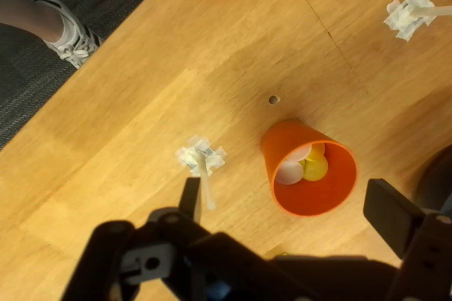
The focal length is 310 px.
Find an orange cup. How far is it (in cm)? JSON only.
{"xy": [307, 199], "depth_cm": 29.6}
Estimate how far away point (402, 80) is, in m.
0.325
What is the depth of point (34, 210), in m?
0.346
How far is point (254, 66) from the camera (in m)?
0.303
